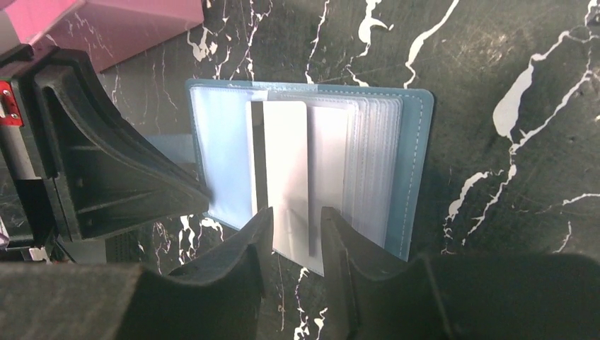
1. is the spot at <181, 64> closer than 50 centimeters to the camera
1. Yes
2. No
1. Yes
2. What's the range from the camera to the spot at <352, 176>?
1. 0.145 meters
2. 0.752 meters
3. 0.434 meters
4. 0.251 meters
1. 0.145 meters
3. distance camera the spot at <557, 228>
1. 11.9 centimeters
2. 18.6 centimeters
1. 11.9 centimeters
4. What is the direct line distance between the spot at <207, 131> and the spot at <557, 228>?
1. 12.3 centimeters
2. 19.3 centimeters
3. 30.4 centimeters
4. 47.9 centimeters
2. 19.3 centimeters
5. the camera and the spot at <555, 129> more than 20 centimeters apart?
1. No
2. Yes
1. No
